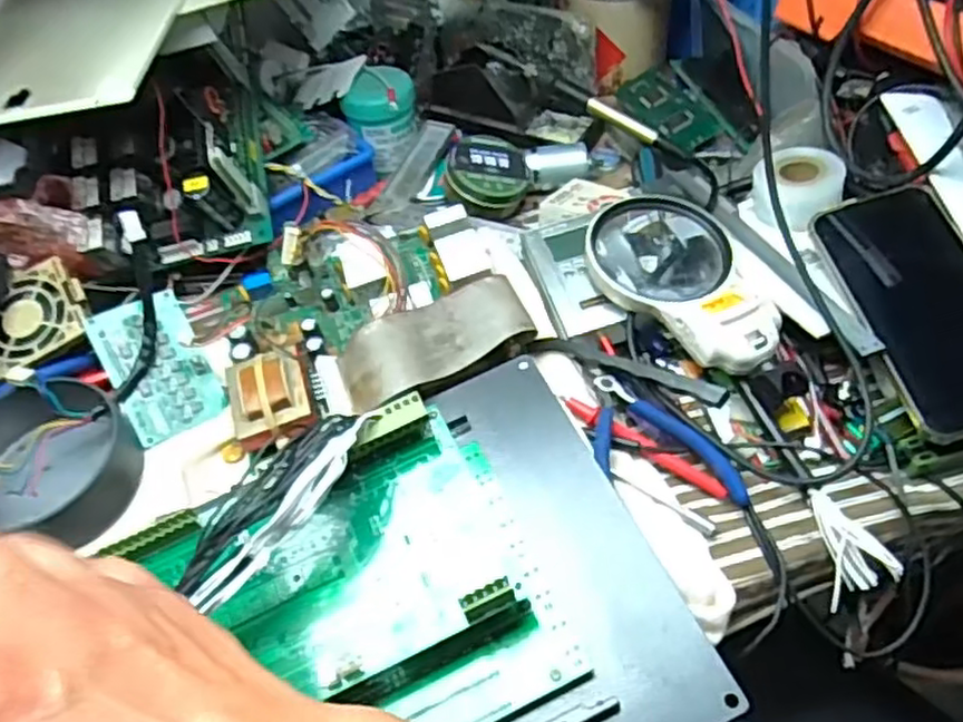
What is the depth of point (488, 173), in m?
0.610
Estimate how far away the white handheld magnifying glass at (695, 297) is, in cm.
50.5
